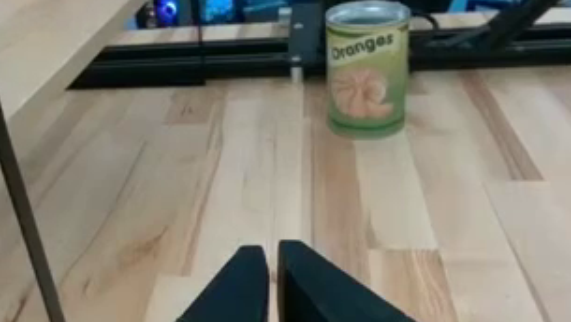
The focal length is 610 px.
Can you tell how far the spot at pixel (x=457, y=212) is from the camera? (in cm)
Maybe 42.9 cm.
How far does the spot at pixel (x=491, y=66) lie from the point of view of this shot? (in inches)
25.5 in.
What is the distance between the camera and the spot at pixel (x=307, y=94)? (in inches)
I'd say 23.9 in.
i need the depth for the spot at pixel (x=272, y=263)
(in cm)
The camera is 37.4 cm from the spot at pixel (x=272, y=263).
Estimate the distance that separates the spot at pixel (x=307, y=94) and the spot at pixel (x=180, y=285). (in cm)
I get 29.0 cm.
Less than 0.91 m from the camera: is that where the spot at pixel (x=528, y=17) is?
yep
